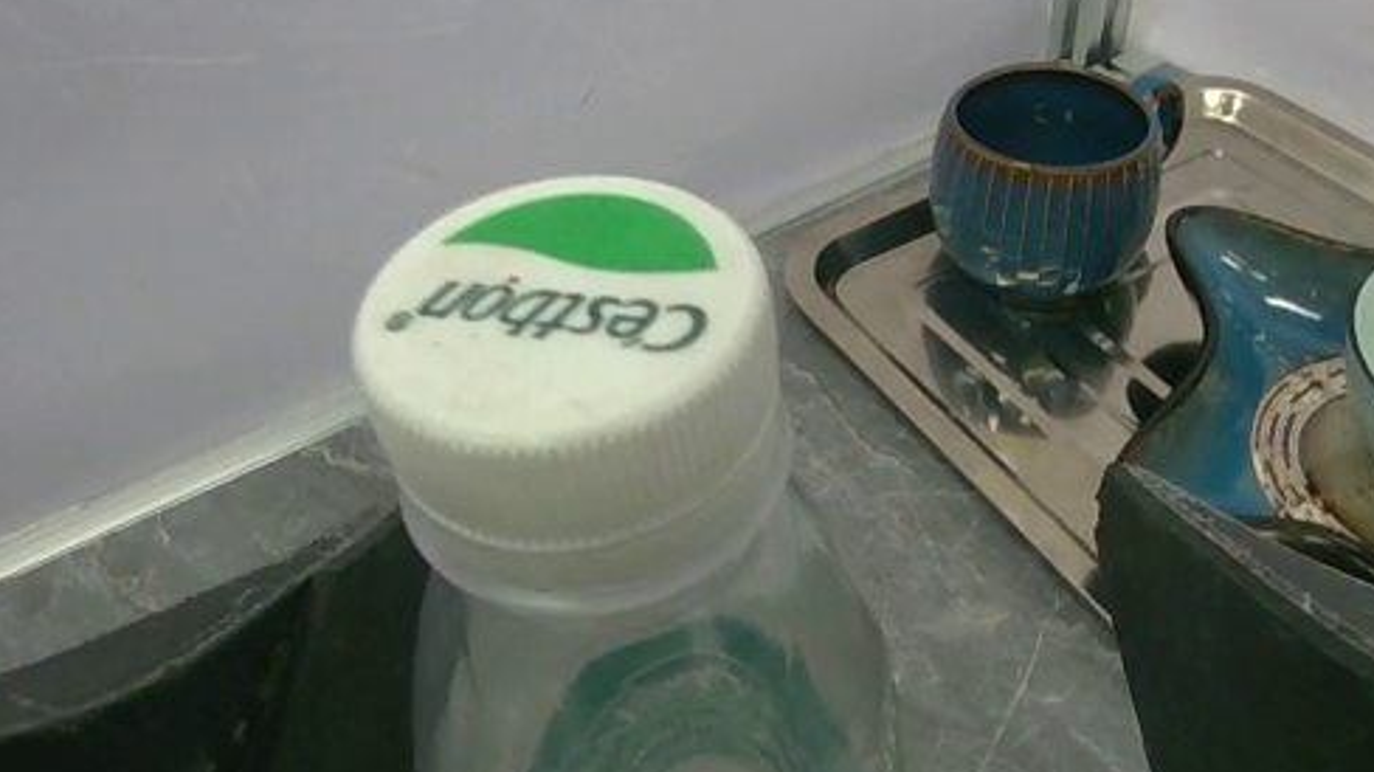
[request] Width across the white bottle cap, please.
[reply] 2.9 centimeters.
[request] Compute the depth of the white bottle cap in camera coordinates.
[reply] 7.8 centimeters.
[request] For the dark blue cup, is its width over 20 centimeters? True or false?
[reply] False.
